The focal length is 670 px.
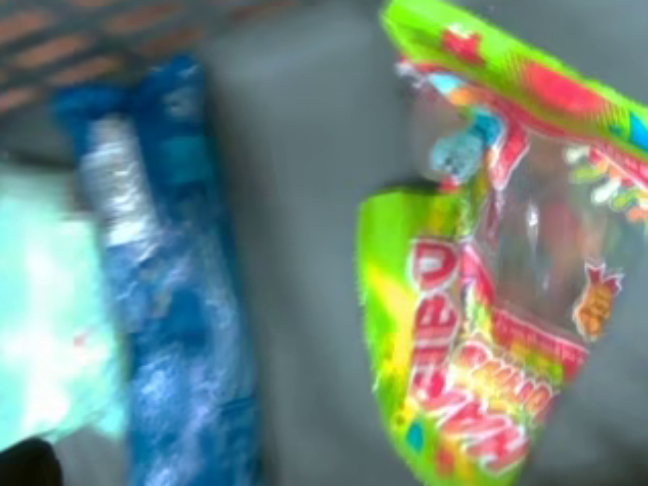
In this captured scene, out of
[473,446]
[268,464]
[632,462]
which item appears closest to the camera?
[473,446]

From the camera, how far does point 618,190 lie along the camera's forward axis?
0.767ft

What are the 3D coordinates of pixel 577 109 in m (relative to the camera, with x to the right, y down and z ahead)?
(0.091, -0.048, 0.231)

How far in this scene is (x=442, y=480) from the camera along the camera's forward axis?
0.840ft

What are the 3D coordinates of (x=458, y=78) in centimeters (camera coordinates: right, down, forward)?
(4.9, -6.0, 23.7)

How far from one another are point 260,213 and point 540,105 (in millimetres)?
124

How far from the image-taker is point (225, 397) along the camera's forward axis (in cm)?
27.4

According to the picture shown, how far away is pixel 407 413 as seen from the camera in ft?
0.824

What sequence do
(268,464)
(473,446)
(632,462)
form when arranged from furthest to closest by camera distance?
(268,464) > (632,462) > (473,446)

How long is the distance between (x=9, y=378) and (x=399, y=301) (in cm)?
14.8

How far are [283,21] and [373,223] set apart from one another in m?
0.089

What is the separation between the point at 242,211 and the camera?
290mm

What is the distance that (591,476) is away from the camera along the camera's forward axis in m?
0.265

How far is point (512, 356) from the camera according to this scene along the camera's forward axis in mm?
230

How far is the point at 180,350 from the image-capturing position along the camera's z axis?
270 mm

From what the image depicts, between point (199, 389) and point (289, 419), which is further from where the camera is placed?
point (289, 419)

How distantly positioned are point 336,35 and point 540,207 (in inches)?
4.36

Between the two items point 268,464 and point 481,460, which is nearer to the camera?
point 481,460

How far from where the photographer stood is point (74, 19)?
23.2 centimetres

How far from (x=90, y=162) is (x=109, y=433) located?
112 mm

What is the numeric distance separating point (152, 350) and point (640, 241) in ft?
0.645

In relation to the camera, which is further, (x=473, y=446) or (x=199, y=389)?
(x=199, y=389)

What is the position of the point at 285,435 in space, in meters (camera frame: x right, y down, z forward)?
(-0.016, 0.084, 0.293)
